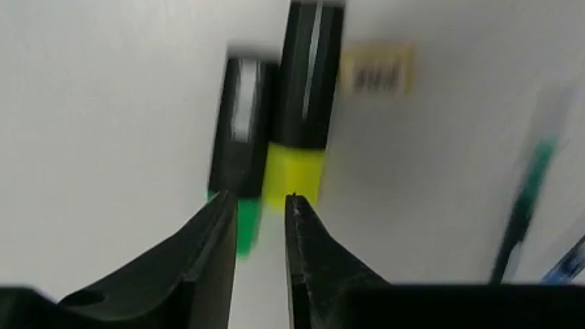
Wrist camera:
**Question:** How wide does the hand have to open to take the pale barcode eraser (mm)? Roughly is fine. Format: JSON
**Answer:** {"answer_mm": 34}

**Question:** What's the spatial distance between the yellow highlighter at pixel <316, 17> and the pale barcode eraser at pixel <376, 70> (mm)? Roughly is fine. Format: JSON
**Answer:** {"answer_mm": 37}

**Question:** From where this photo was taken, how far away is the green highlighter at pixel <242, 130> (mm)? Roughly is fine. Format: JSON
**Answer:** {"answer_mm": 250}

